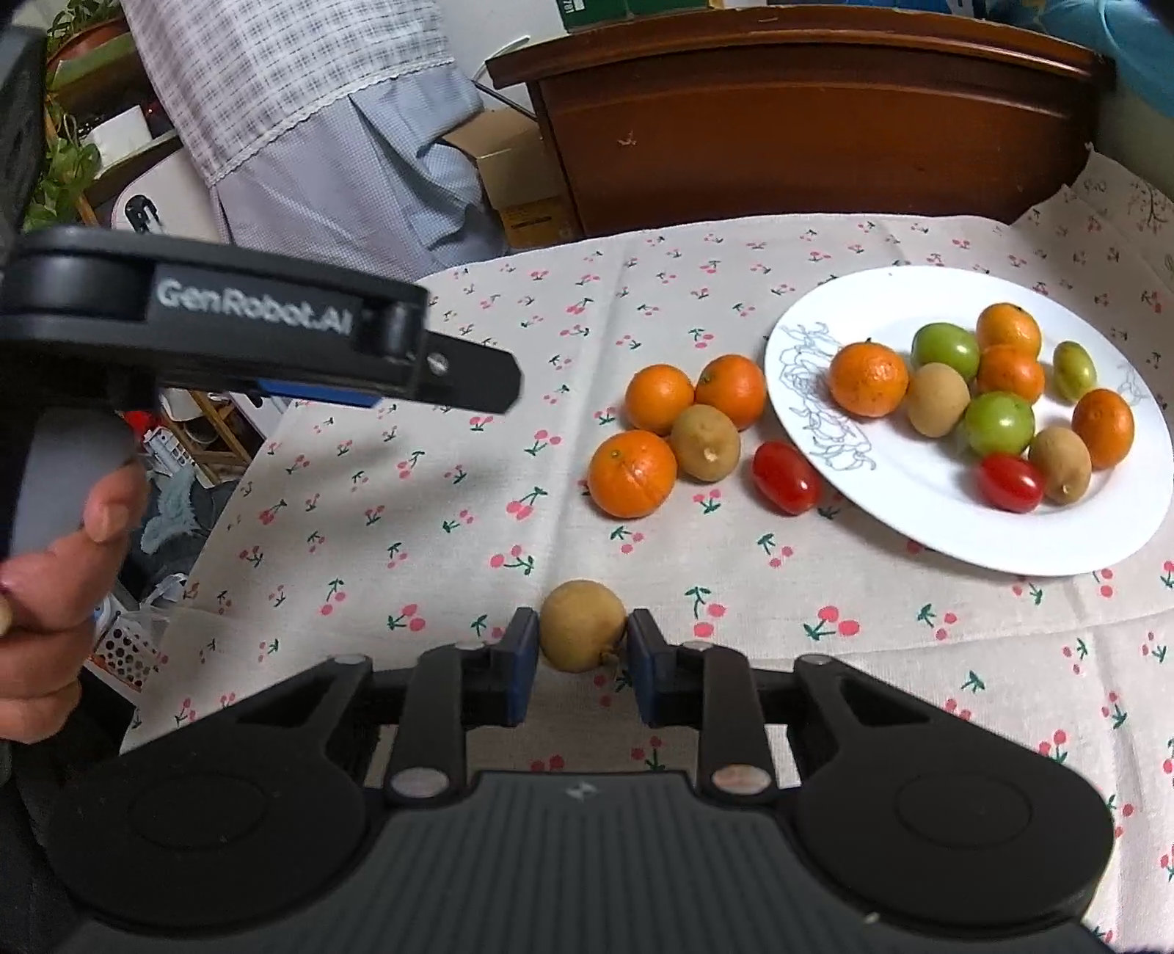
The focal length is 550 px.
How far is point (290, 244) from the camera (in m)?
0.54
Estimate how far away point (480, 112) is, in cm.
60.8
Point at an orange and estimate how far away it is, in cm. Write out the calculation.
Pixel: (633, 465)
Edges: (610, 515), (652, 433)
Size in the image = √((652 − 610)² + (515 − 433)²) = 92 px
Actual size ≈ 3.3 cm
Distance from the camera = focal length × actual size / size in the image = 550 × 3.3 / 92 = 19.7 cm
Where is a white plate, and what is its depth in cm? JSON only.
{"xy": [910, 481], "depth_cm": 16.9}
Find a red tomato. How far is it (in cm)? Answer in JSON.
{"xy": [789, 481], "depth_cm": 17.9}
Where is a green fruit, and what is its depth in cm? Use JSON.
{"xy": [939, 343], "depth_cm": 18.5}
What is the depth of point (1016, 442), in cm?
15.0
